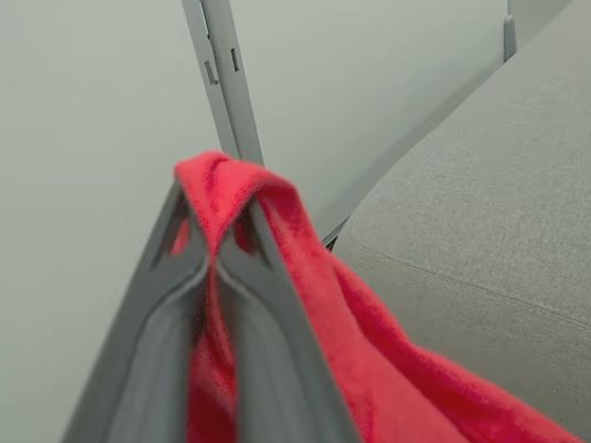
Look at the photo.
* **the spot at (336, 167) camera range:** 1.04m.
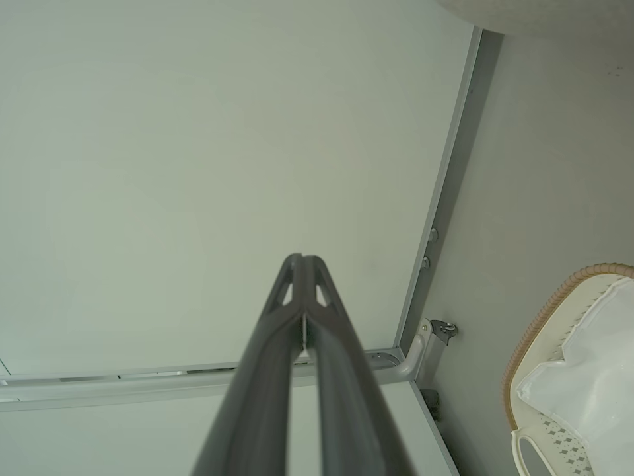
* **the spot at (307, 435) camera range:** 0.76m.
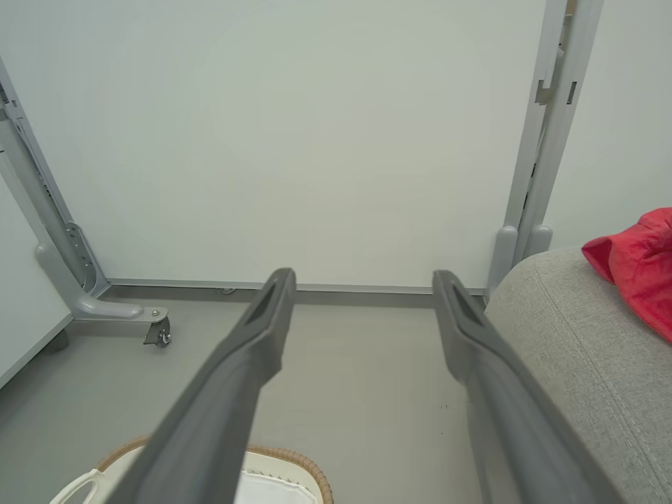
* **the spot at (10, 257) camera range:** 0.63m.
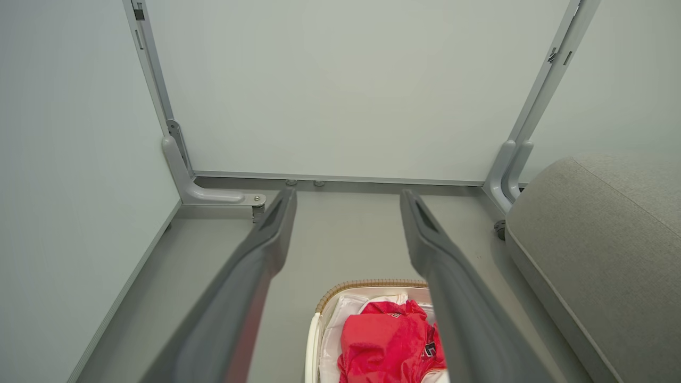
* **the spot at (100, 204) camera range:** 0.40m.
